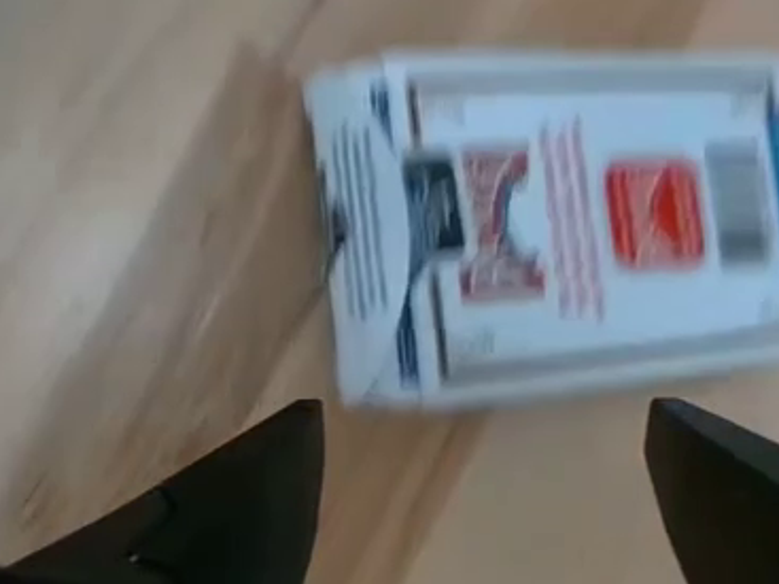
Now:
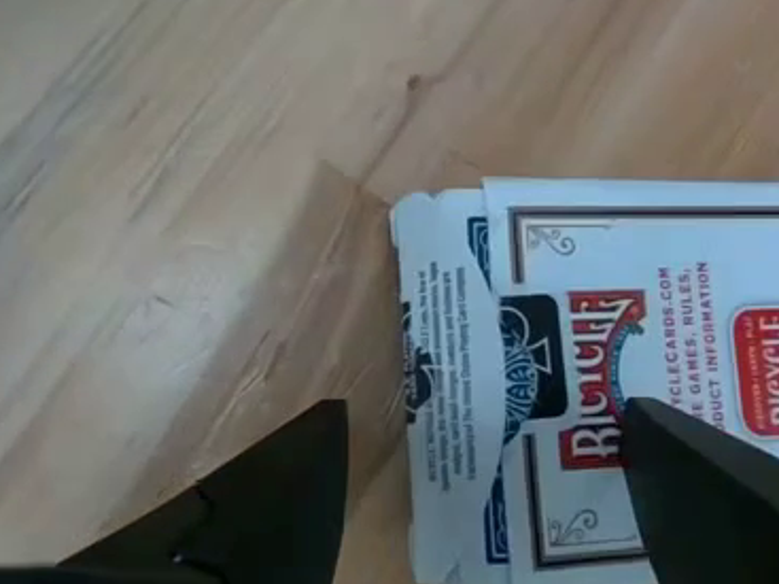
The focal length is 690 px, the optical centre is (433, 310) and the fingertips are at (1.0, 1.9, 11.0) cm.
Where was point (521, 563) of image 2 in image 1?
[430, 376]
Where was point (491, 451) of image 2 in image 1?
[400, 286]
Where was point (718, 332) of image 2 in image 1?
[591, 184]
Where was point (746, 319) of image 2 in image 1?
[614, 172]
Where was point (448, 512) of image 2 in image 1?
[366, 339]
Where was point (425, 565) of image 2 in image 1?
[349, 384]
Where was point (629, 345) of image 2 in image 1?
[516, 195]
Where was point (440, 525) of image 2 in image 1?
[360, 350]
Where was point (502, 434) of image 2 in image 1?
[408, 272]
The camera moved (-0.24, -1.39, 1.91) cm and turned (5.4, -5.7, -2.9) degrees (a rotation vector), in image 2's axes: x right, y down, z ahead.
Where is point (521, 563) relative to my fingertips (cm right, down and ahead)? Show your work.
Match in image 1: (430, 376)
Lens distortion: small
Corrected for the turn = (430, 376) rotated by (-5.4, 5.7, 2.9) degrees = (494, 444)
Parallax in y = 444 - 563 = -119 px
Pixels from centre = 444 - 310 = 134 px
Depth = (focal length · move down - pixels from centre · move ahead) / parallax = (690 · (-1.39) - 134 · 1.91) / (-119) = (-959.1 - 255.94) / (-119) = -1215.04 / (-119) = 10.2 cm
Right of the camera = (x - centre x) · depth / focal length = (521 - 433) · 10.2 / 690 = 1.3 cm
Down from the camera = (y - centre y) · depth / focal length = (563 - 310) · 10.2 / 690 = 3.7 cm
Offset = (right, down, depth) - fingertips = (1.3, 3.7, 10.2) - (1.0, 1.9, 11.0) = (0.3, 1.8, -0.8) cm
Between the fingers? maybe
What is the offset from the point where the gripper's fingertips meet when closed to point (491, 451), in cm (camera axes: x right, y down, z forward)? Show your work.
Match in image 1: (400, 286)
Lens distortion: small
Corrected for the turn = (400, 286) rotated by (-5.4, 5.7, 2.9) degrees = (468, 351)
Parallax in y = 351 - 451 = -100 px
Pixels from centre = 351 - 310 = 41 px
Depth = (focal length · move down - pixels from centre · move ahead) / parallax = (690 · (-1.39) - 41 · 1.91) / (-100) = (-959.1 - 78.31) / (-100) = -1037.41 / (-100) = 10.4 cm
Right of the camera = (x - centre x) · depth / focal length = (491 - 433) · 10.4 / 690 = 0.9 cm
Down from the camera = (y - centre y) · depth / focal length = (451 - 310) · 10.4 / 690 = 2.1 cm
Offset = (right, down, depth) - fingertips = (0.9, 2.1, 10.4) - (1.0, 1.9, 11.0) = (-0.1, 0.2, -0.6) cm
Between the fingers? yes
